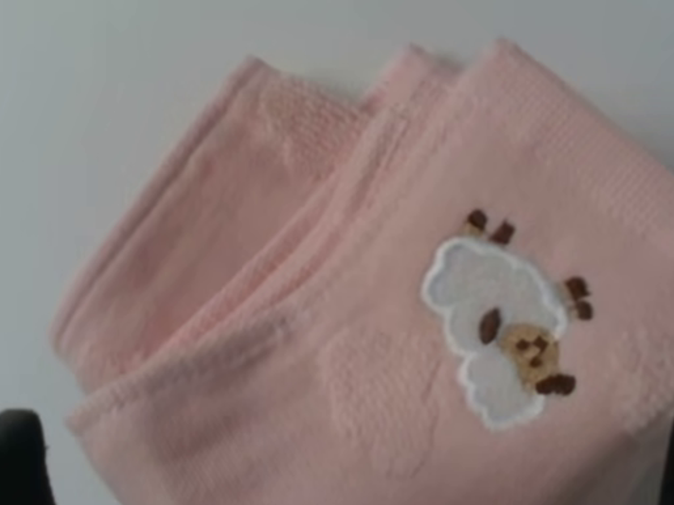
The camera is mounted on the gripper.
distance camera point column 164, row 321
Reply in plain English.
From where the picture was taken, point column 164, row 321 is about 20.1 cm away.
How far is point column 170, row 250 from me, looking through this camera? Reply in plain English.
Looking through the camera, point column 170, row 250 is about 20.1 cm away.
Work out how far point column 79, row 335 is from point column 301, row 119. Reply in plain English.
Measured point to point, point column 79, row 335 and point column 301, row 119 are 7.9 cm apart.
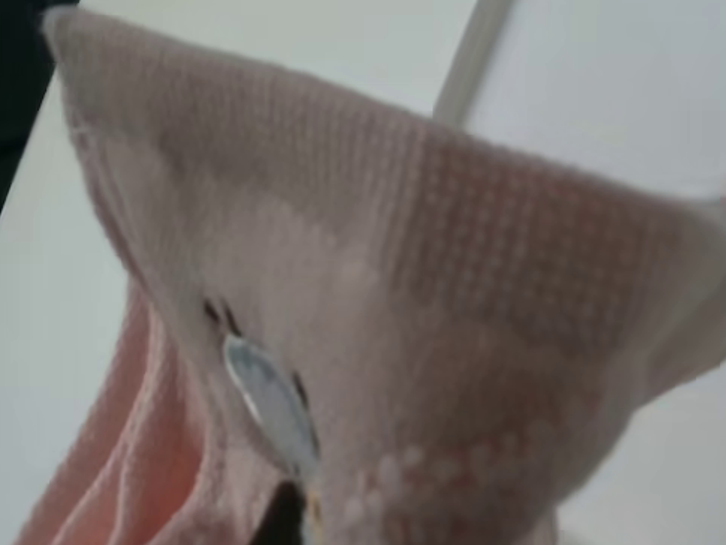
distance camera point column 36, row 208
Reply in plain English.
From where the picture was taken, point column 36, row 208 is about 60.0 cm away.
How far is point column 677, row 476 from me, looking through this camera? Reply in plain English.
Looking through the camera, point column 677, row 476 is about 30.0 cm away.
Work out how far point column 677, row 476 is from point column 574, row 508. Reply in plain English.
Measured point to point, point column 677, row 476 and point column 574, row 508 are 3.9 cm apart.
